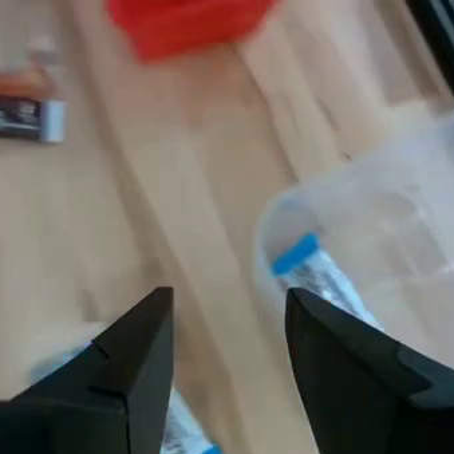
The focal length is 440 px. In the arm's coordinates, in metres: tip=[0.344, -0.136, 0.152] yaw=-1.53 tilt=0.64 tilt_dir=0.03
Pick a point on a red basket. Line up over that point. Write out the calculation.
Red basket: at (173, 27)
Going straight down, the gripper lands at: (216, 341)
Gap right in the picture ≈ -0.027 m
Gap up in the picture ≈ 0.177 m
Picture right, in the arm's axes = (cos(yaw), sin(yaw)) = (cos(-1.53), sin(-1.53)) = (0.041, -0.999)
Picture up, in the arm's axes = (-sin(yaw), cos(yaw)) = (0.999, 0.041)
Move = gap right × picture right + gap up × picture up = -0.027 × (0.041, -0.999) + 0.177 × (0.999, 0.041) = (0.176, 0.034) m
Goal = tip + move = (0.344, -0.136) + (0.176, 0.034) = (0.520, -0.102) m
Length of the move = √(0.176² + 0.034²) = 0.179 m
Lined up before the move (within 0.02 m)? 0.179 ≥ 0.02, so no
